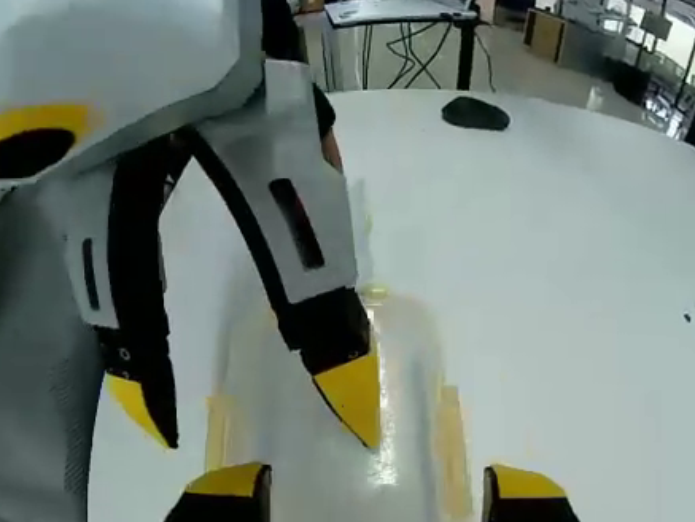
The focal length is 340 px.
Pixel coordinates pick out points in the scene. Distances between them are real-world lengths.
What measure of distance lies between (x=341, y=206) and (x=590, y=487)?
9.54 inches

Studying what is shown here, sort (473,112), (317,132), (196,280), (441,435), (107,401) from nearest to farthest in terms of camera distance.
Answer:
(317,132), (441,435), (107,401), (196,280), (473,112)

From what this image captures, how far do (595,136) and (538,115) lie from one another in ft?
0.37

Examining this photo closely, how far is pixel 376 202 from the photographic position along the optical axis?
342mm

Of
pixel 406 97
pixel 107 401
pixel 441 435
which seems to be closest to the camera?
pixel 441 435

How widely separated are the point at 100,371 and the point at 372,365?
307 millimetres

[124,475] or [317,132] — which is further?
[124,475]

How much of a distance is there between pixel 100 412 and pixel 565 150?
0.65m

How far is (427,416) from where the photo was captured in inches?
7.87

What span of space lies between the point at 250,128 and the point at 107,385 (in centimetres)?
28.4

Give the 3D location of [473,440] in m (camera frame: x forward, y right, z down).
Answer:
(0.185, 0.082, 0.115)

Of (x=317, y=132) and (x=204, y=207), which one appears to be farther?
(x=204, y=207)

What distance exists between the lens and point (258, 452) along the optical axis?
0.634 feet

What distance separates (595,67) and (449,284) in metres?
5.24

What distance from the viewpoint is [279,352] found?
0.24m

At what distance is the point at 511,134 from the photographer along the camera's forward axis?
43.2 centimetres

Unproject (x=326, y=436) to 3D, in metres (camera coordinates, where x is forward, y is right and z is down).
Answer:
(0.197, -0.015, 0.114)

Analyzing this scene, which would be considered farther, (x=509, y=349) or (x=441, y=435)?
(x=509, y=349)

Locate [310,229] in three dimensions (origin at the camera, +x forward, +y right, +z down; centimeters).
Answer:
(9.1, -1.0, -0.9)

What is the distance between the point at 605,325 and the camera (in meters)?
0.22

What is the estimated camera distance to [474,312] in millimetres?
248

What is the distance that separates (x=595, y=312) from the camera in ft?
0.77

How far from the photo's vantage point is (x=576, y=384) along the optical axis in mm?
197
